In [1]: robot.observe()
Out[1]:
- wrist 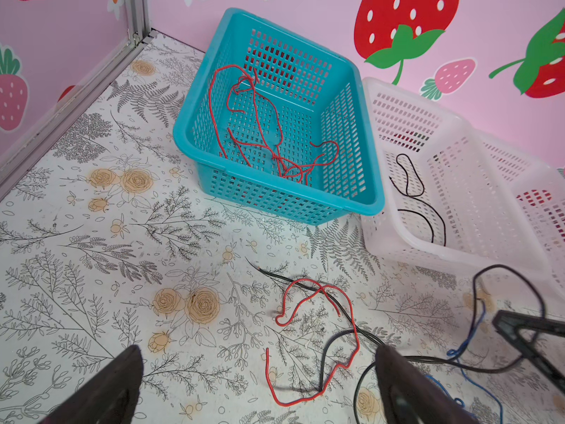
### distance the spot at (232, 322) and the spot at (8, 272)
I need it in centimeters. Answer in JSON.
{"result_cm": 23.2}

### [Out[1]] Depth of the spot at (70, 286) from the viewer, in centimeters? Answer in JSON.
{"result_cm": 22.4}

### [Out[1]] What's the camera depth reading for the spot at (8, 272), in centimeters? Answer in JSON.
{"result_cm": 21.0}

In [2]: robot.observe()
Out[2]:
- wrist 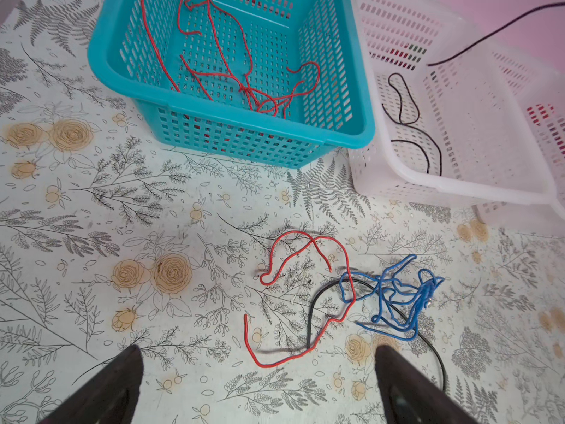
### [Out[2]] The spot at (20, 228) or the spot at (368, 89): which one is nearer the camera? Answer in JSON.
{"result": "spot at (20, 228)"}

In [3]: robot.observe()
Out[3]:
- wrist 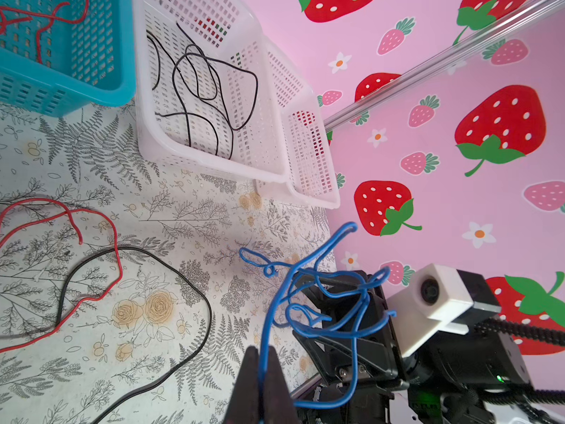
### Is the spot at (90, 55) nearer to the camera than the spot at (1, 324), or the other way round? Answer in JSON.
{"result": "spot at (1, 324)"}

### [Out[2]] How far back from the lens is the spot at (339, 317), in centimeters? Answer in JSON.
{"result_cm": 28.4}

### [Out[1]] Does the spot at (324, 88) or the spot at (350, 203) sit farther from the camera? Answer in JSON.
{"result": "spot at (324, 88)"}

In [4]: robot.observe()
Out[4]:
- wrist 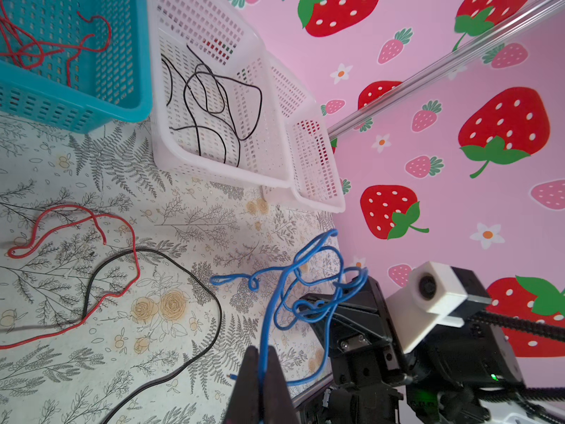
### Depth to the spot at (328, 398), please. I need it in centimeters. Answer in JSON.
{"result_cm": 50.1}

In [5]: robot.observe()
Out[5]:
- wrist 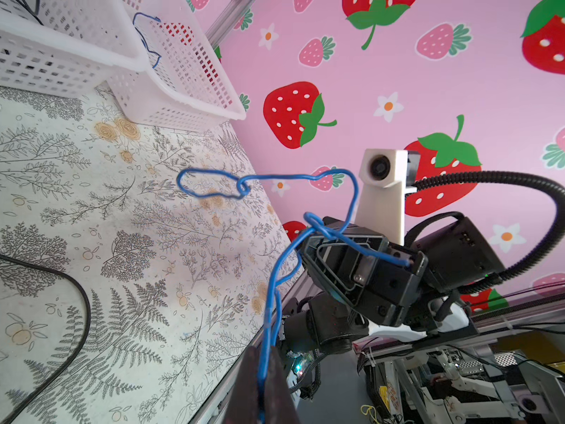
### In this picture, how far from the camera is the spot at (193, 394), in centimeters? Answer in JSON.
{"result_cm": 25.7}

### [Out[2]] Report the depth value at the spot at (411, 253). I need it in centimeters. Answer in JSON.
{"result_cm": 36.3}

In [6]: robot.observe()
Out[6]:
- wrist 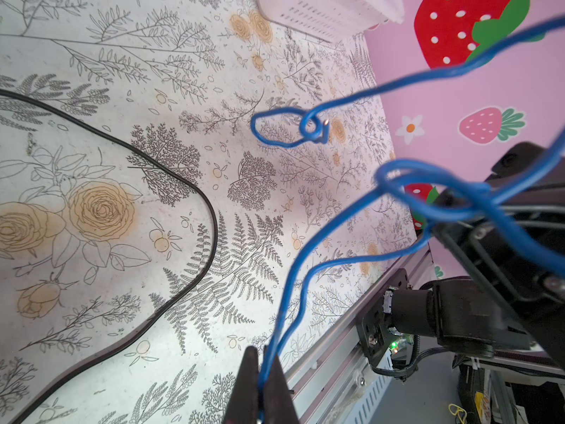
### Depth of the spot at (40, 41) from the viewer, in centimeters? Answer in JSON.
{"result_cm": 14.3}

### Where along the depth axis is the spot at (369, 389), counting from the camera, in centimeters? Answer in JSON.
{"result_cm": 32.6}

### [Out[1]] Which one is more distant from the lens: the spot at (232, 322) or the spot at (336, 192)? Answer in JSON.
{"result": "spot at (336, 192)"}

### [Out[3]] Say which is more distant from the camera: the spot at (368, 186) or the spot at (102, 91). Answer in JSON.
{"result": "spot at (368, 186)"}

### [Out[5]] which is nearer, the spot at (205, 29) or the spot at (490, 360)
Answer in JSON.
{"result": "spot at (490, 360)"}

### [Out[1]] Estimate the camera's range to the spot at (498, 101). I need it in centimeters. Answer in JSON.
{"result_cm": 57.4}

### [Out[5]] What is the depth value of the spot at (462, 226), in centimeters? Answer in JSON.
{"result_cm": 26.6}

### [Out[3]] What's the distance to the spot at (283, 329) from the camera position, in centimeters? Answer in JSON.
{"result_cm": 48.3}

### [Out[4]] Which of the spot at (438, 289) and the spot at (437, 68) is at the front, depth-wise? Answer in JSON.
{"result": "spot at (438, 289)"}

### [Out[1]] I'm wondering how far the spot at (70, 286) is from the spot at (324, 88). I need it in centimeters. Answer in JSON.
{"result_cm": 52.3}

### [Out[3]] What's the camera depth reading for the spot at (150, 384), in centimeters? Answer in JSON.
{"result_cm": 25.9}

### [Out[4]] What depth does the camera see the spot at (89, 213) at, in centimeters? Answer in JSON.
{"result_cm": 26.5}

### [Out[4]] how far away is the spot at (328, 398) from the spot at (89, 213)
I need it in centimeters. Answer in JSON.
{"result_cm": 55.0}

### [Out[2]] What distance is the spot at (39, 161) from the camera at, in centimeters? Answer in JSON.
{"result_cm": 22.4}

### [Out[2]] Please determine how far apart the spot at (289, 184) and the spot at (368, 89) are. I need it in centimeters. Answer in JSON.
{"result_cm": 13.7}

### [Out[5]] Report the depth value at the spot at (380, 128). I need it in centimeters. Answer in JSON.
{"result_cm": 63.5}

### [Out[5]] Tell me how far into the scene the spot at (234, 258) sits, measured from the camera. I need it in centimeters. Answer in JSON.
{"result_cm": 43.3}

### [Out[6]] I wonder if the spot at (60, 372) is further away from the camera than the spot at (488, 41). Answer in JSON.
{"result": false}

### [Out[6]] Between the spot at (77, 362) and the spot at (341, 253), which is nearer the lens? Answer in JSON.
{"result": "spot at (77, 362)"}

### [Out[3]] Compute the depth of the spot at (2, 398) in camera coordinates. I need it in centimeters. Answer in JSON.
{"result_cm": 16.8}

